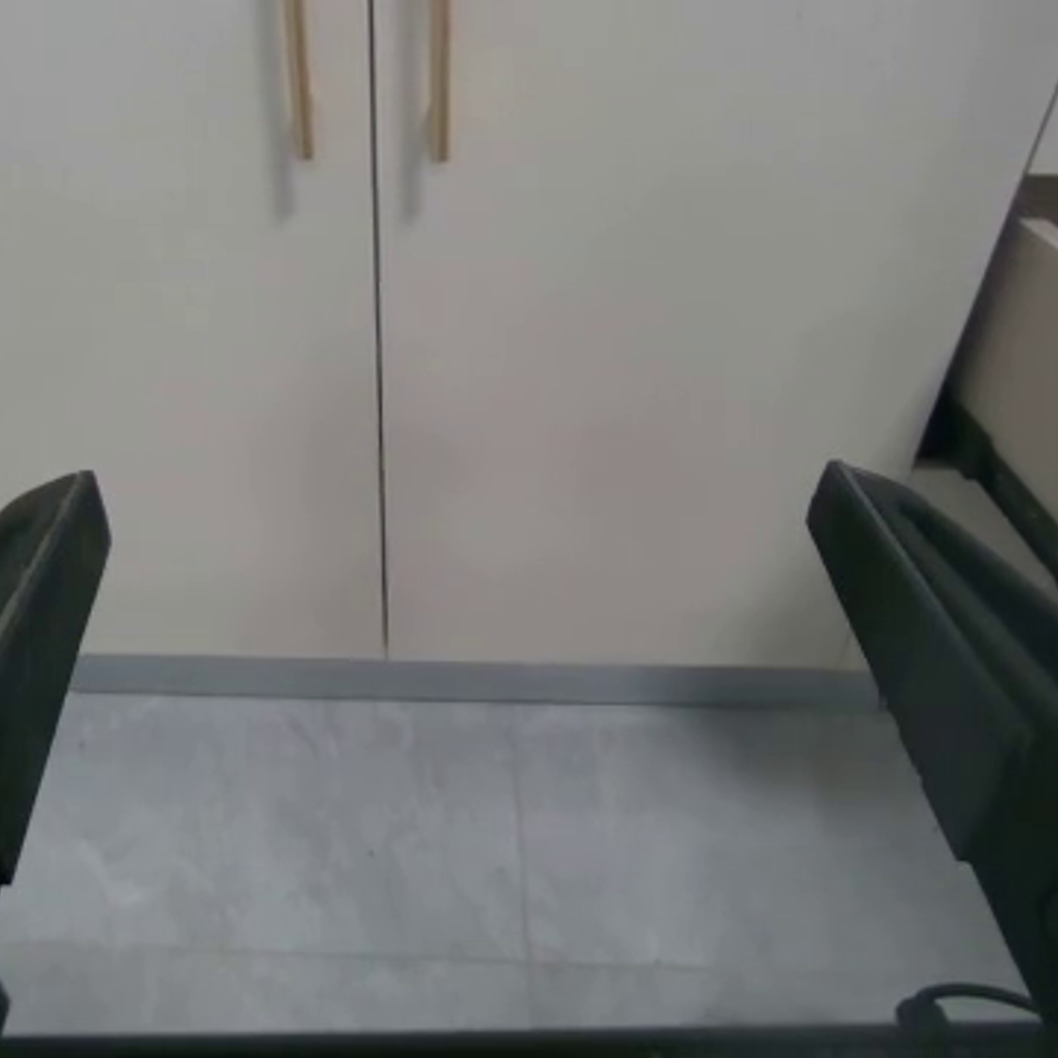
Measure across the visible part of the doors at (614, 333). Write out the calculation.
Actual span ~ 40.0 cm
Endpoints: (383, 333), (959, 333)
Span in the image = 959 - 383 = 576 px
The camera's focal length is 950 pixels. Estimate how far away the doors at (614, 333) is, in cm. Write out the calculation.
Depth = focal length * actual span / span in the image = 950 * 40.0 / 576 = 66.0 cm
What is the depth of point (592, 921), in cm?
78.9
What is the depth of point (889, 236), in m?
0.605
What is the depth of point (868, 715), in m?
0.953
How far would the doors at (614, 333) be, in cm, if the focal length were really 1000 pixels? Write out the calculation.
Depth = focal length * actual span / span in the image = 1000 * 40.0 / 576 = 69.4 cm
